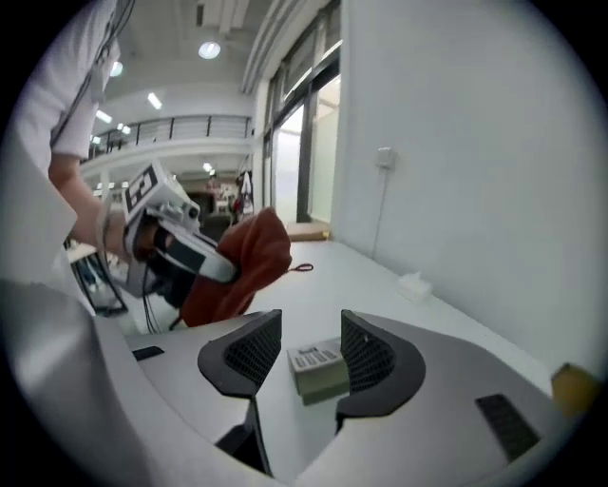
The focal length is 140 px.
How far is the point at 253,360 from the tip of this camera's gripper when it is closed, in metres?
0.050

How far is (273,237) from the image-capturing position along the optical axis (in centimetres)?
13.1

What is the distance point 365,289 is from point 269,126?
3952 mm

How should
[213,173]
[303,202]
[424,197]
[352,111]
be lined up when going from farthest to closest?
[213,173], [303,202], [352,111], [424,197]

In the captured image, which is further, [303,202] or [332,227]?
[303,202]

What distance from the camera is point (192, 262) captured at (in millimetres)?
115

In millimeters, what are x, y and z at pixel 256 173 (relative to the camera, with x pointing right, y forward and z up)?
(-1390, 3460, 1774)

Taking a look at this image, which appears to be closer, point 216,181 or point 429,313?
point 429,313

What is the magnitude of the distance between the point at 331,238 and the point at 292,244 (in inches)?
11.79

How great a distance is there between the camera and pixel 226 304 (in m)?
0.118

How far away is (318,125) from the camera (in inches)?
58.58

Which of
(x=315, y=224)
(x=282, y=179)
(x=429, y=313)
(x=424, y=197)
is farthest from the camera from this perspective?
(x=282, y=179)

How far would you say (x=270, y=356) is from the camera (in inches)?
3.60

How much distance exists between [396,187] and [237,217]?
4020 mm

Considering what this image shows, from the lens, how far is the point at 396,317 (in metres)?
0.338

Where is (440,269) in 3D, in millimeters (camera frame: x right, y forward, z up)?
(502, 431, -109)

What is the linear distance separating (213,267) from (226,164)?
5.066m

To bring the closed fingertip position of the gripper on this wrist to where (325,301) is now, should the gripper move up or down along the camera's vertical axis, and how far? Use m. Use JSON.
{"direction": "down", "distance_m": 0.129}

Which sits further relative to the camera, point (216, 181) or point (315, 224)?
point (216, 181)

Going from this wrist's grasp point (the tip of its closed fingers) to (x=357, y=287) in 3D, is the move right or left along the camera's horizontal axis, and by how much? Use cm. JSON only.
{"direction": "right", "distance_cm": 17.9}

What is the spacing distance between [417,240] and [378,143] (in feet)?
1.664

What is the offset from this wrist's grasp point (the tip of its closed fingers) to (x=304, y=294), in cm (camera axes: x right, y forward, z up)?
(-0.7, 33.1, -11.5)

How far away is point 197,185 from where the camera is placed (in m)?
3.684

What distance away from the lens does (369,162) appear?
0.675 metres

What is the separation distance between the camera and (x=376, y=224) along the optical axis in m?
0.702

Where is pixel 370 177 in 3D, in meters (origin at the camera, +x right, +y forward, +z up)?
(0.323, 0.692, 0.336)

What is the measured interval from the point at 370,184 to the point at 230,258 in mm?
763
